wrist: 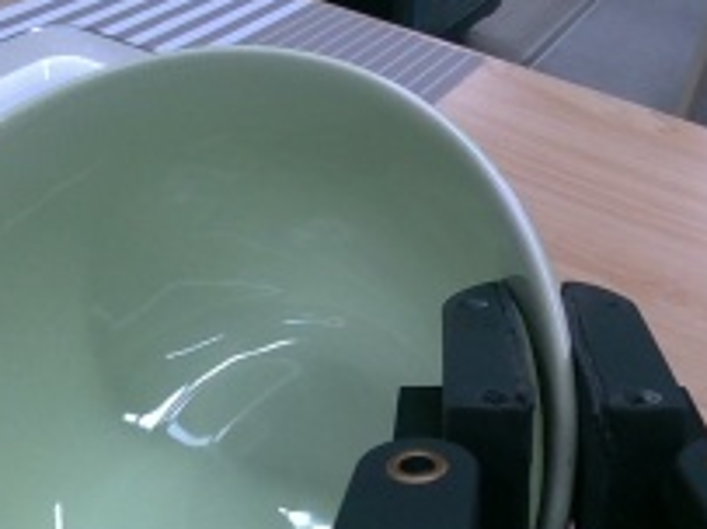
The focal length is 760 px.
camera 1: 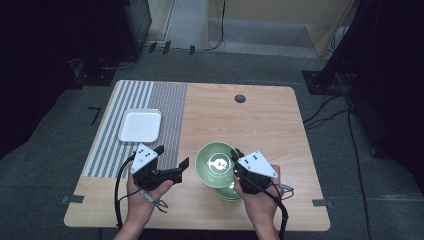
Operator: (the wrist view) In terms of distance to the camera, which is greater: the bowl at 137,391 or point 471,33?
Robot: point 471,33
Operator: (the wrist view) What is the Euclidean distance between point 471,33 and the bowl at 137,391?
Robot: 2119 millimeters
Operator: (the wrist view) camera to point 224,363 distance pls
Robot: 178 millimeters
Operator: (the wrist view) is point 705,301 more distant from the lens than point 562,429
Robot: yes
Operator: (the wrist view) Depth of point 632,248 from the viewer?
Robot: 396 millimeters
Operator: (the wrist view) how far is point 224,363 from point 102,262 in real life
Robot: 34 millimeters
